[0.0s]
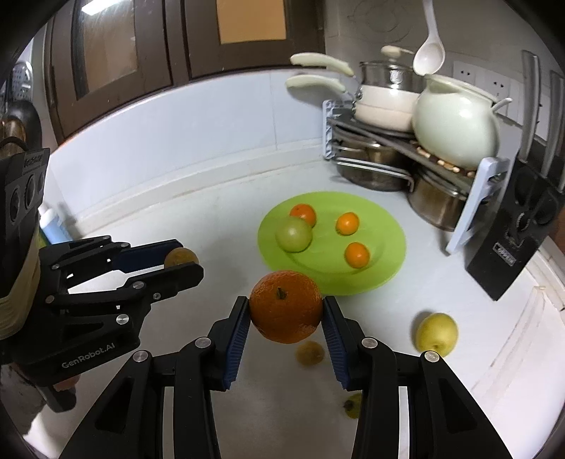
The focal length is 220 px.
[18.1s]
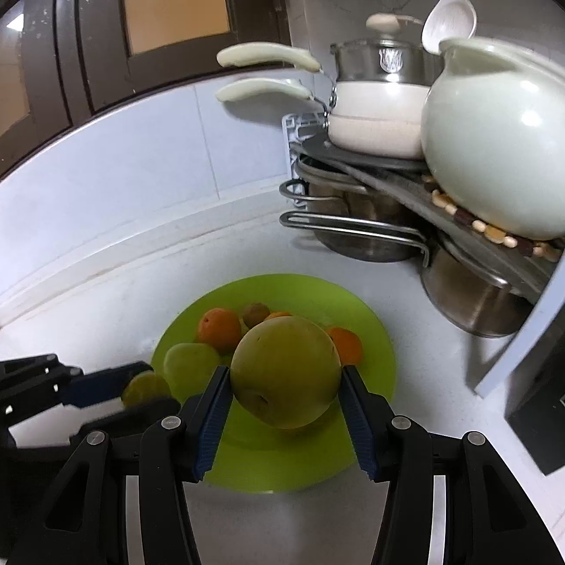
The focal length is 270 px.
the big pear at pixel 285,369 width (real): 4.8 cm
